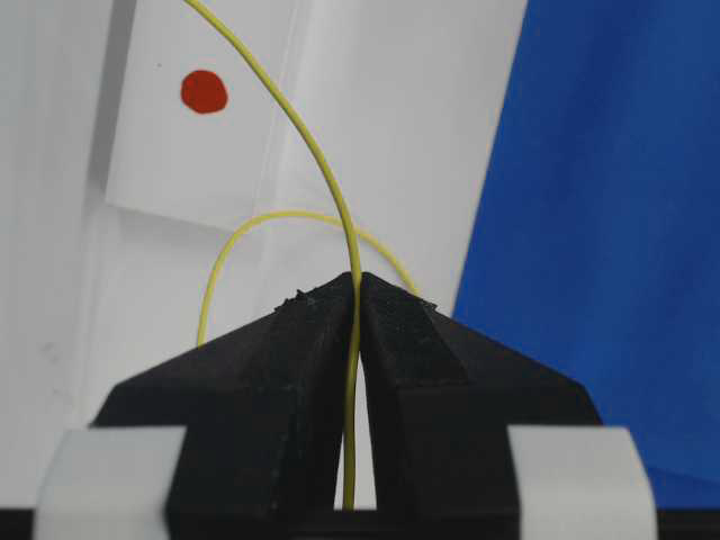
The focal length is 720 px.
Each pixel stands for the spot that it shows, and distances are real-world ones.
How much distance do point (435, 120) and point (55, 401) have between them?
0.195 m

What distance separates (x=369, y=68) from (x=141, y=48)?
3.40 inches

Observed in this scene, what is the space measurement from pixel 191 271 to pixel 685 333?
8.45 inches

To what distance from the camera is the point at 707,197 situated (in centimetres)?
30.0

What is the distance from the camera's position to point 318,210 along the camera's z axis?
29.1 centimetres

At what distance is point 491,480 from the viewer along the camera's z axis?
2.57 inches

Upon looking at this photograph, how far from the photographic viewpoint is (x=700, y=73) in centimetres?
28.9

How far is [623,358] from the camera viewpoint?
12.39 inches

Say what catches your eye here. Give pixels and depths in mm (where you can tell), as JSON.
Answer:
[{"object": "white board", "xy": [383, 125], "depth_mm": 286}, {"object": "solder", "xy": [331, 176]}]

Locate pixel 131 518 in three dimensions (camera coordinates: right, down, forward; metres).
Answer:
(-0.019, 0.022, 0.062)

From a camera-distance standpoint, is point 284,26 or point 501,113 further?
point 501,113

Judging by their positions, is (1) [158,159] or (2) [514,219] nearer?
(1) [158,159]

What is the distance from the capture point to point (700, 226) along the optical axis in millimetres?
302

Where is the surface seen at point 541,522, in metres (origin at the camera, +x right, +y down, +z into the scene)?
(0.017, 0.023, 0.063)

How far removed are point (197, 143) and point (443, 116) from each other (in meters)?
0.098

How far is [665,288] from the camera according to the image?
0.308m

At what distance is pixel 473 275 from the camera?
30.3 cm
